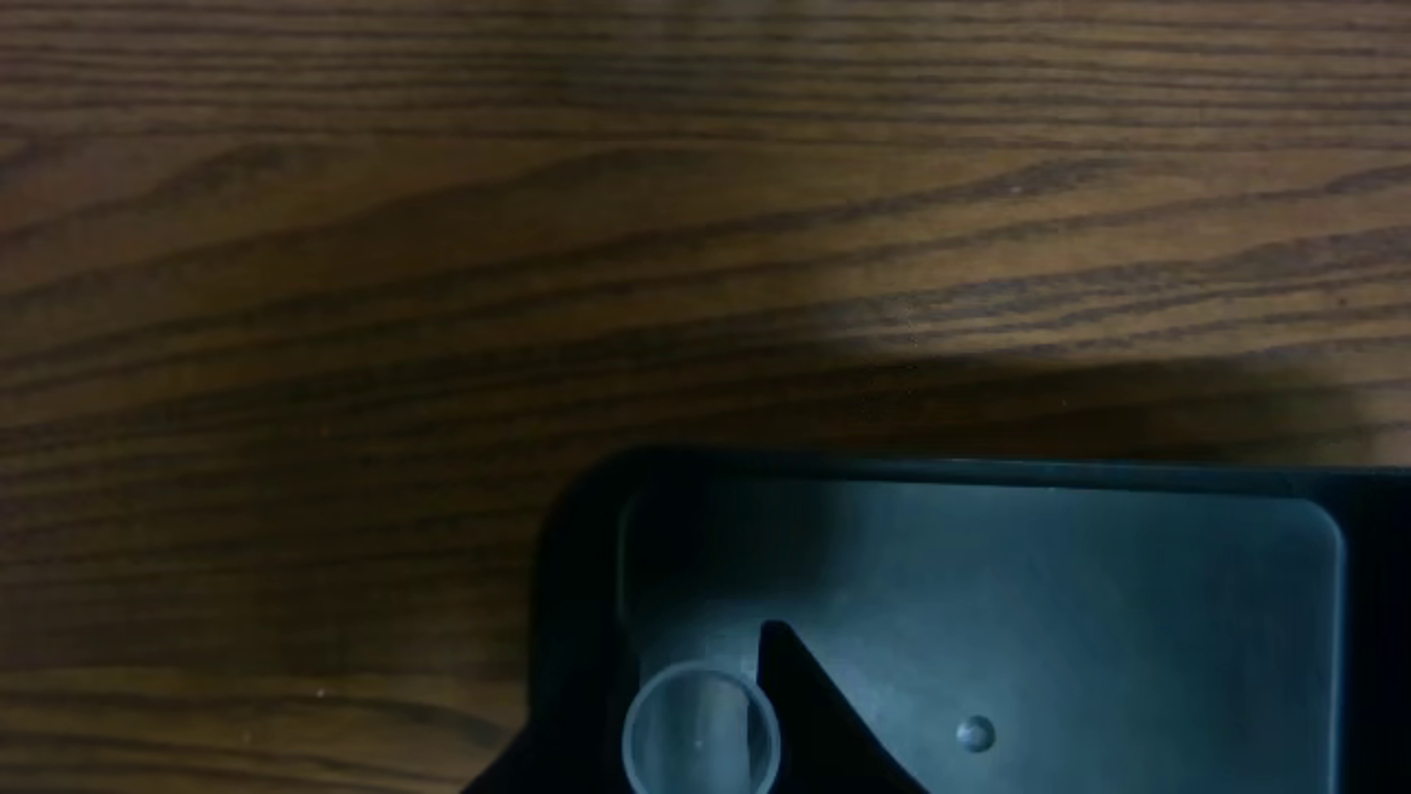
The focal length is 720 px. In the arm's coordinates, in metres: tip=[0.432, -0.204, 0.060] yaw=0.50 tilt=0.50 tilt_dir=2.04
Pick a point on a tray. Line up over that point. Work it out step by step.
Tray: at (1059, 598)
Where the gripper would land: (690, 568)
Offset right in the image ≈ 0.086 m
Offset up in the image ≈ -0.004 m
Image right, in the arm's axes = (cos(yaw), sin(yaw)) = (cos(0.50), sin(0.50)) = (0.878, 0.479)
Image up, in the arm's axes = (-sin(yaw), cos(yaw)) = (-0.479, 0.878)
Move = offset right × image right + offset up × image up = 0.086 × (0.878, 0.479) + (-0.004) × (-0.479, 0.878) = (0.077, 0.038) m
Target = tip + move = (0.432, -0.204) + (0.077, 0.038) = (0.509, -0.166) m
Distance to move = √(0.077² + 0.038²) = 0.086 m
Lined up before the move (within 0.02 m)? 0.086 ≥ 0.02, so no
